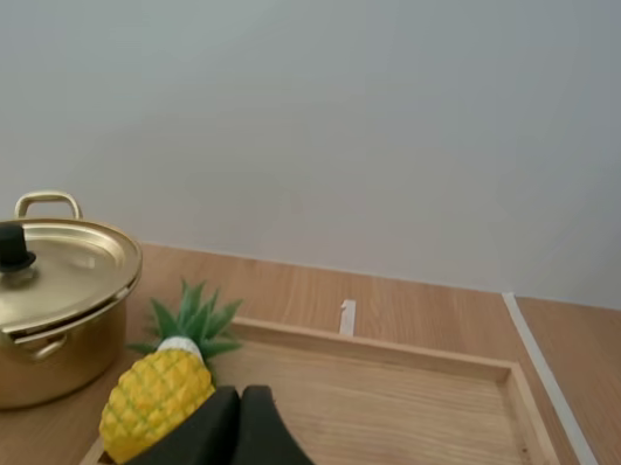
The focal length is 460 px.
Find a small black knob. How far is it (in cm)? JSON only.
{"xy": [6, 240], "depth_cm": 29.3}
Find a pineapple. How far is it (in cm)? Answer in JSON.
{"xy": [170, 382], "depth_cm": 23.4}
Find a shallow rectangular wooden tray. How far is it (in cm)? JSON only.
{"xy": [435, 436], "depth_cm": 29.2}
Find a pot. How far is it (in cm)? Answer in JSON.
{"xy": [22, 296], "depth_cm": 28.1}
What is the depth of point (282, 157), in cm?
44.6
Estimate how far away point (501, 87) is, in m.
0.39
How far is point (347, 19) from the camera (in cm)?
37.8
